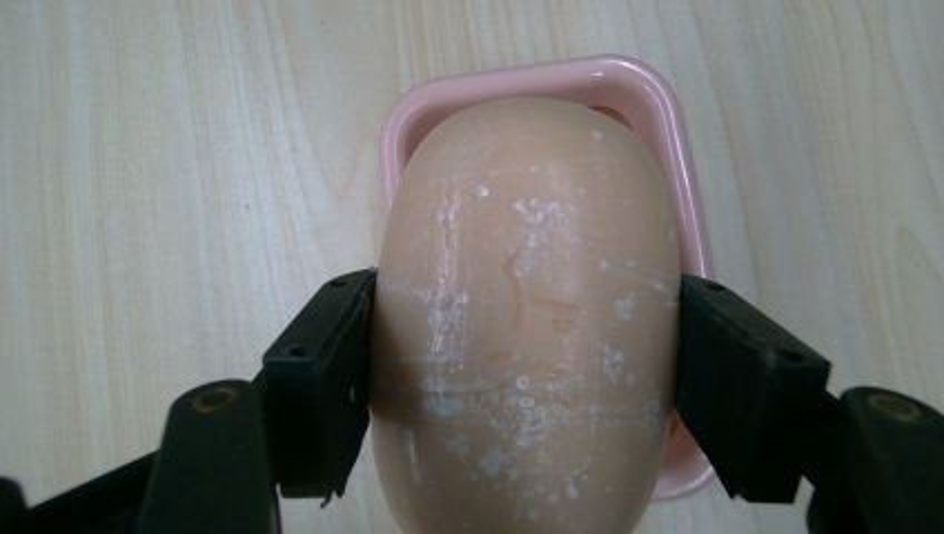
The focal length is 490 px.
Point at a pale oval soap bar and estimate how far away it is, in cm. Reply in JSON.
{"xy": [531, 310], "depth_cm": 7.4}
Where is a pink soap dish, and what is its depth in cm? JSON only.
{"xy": [655, 123], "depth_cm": 13.5}
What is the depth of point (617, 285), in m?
0.08
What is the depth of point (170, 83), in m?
0.18
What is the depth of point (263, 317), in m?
0.17
